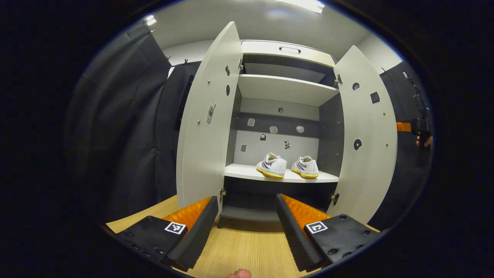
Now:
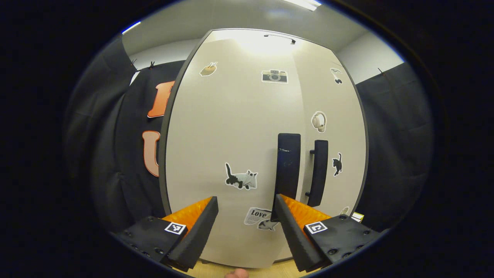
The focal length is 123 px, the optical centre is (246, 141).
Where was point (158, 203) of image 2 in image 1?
hidden
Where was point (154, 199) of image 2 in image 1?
hidden
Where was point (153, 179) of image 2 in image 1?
hidden
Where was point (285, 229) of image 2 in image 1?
on the gripper
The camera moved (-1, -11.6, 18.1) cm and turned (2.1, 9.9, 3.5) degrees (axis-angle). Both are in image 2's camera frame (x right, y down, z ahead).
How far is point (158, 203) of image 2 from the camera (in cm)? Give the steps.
In image 1: hidden, so can't triangulate
Depth ≈ 63.3 cm
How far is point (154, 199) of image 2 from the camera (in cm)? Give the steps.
In image 1: hidden, so can't triangulate
Depth ≈ 62.8 cm
